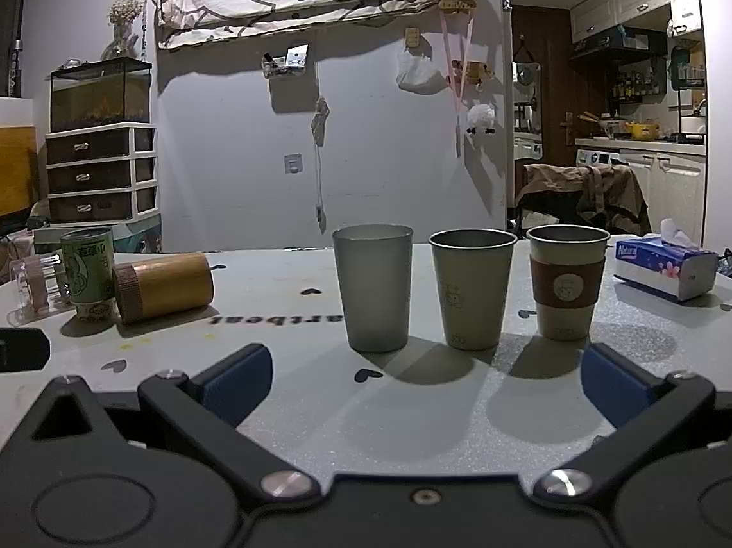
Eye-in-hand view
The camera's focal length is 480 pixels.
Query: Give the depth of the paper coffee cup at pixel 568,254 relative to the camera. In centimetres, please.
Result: 42.1cm
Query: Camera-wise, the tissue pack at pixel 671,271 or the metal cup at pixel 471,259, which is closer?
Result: The metal cup
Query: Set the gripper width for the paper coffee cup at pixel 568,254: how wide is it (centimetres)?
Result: 6.6cm
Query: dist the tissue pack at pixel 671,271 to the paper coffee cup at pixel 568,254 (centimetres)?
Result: 19.3cm
